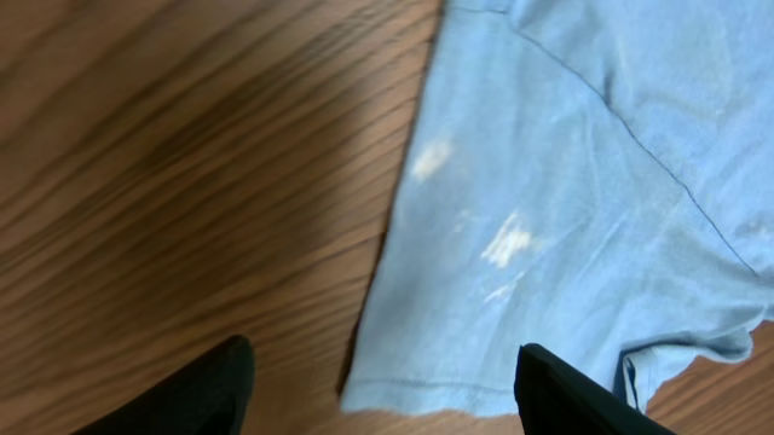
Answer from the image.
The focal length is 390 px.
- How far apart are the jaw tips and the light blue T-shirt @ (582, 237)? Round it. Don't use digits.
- Five inches
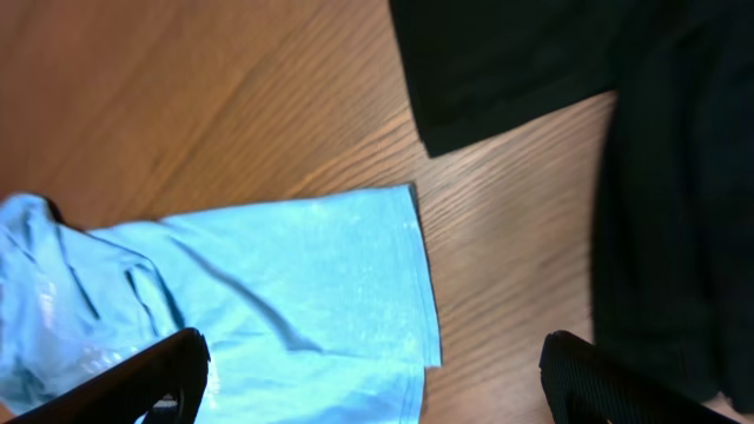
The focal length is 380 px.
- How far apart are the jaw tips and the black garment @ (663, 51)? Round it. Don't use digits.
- Ten inches
